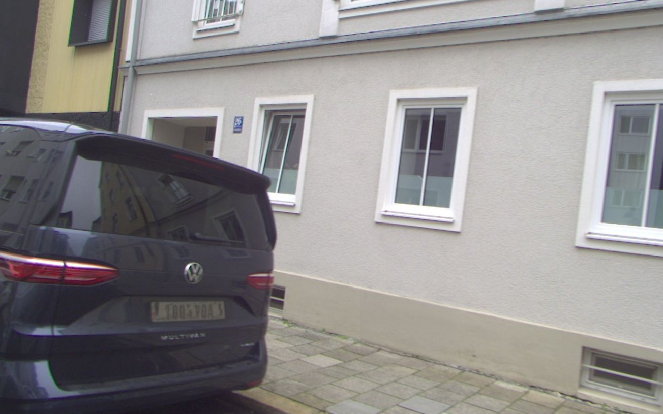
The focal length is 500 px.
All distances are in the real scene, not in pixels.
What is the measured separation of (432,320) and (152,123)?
247 inches

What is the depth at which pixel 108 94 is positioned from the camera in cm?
1027

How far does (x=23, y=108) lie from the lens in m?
12.2

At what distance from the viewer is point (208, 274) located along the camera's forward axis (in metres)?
3.23

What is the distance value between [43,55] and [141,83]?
3868 millimetres

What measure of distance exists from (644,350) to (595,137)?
6.59ft

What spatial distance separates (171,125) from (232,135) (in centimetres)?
221

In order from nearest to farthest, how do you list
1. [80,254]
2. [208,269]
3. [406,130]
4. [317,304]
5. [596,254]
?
[80,254] < [208,269] < [596,254] < [406,130] < [317,304]

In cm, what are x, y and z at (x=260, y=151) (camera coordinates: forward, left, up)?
(776, 104, 79)

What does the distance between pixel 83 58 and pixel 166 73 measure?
2.84 metres

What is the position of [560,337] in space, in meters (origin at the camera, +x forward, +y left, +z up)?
(4.72, -2.28, -1.24)

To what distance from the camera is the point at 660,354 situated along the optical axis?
13.7 ft

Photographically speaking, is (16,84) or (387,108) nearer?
(387,108)

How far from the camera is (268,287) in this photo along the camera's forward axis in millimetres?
3854

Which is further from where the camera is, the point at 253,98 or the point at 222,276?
the point at 253,98

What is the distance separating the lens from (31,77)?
12298mm

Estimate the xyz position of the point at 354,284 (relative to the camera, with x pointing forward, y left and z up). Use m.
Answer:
(6.35, -0.29, -0.95)

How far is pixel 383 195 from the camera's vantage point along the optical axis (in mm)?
6199

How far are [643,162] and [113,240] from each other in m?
5.05

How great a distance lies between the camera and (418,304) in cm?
573

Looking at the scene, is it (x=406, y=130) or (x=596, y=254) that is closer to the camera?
(x=596, y=254)

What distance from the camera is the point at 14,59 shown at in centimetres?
1209

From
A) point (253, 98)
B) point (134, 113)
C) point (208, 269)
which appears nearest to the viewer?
point (208, 269)
